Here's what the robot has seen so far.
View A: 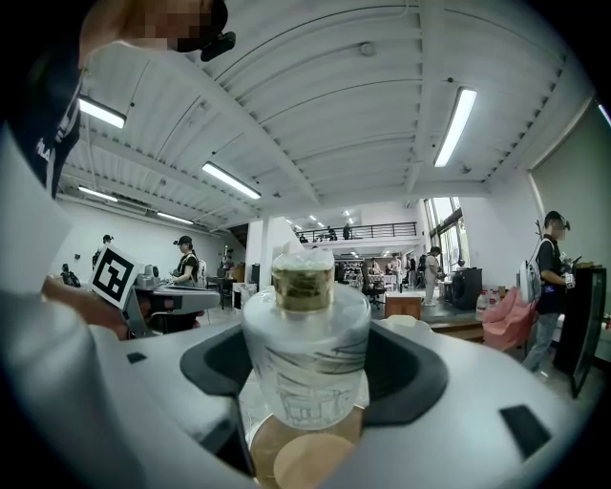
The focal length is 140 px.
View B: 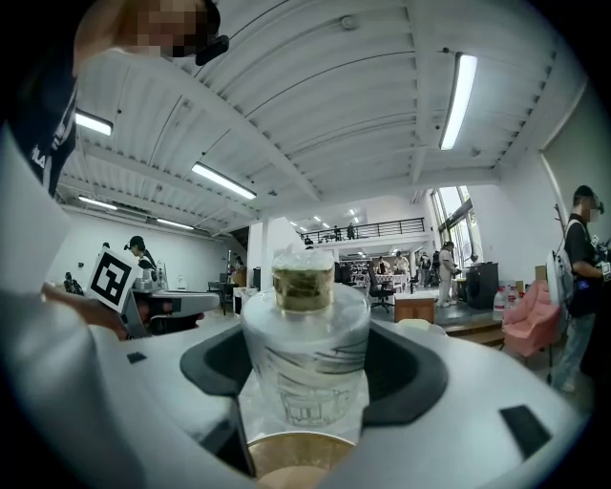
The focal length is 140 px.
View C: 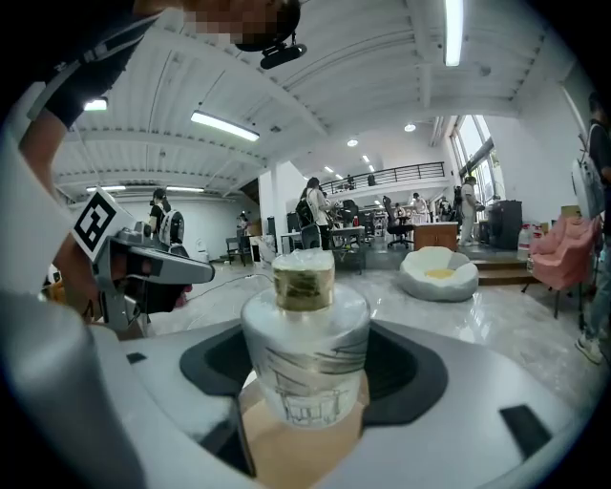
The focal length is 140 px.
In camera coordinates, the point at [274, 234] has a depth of thirteen feet.
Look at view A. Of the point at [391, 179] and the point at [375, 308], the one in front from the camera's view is the point at [391, 179].
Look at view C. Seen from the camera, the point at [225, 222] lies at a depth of eighteen feet.
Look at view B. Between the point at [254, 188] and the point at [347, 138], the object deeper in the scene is the point at [254, 188].
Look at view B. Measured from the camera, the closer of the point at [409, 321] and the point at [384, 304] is the point at [409, 321].
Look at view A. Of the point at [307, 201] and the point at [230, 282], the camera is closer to the point at [307, 201].
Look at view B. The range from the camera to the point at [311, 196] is nine feet.
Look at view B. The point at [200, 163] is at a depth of five feet.
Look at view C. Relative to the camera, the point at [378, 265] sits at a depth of eight feet.
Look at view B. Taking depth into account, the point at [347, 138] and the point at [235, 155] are five feet apart.
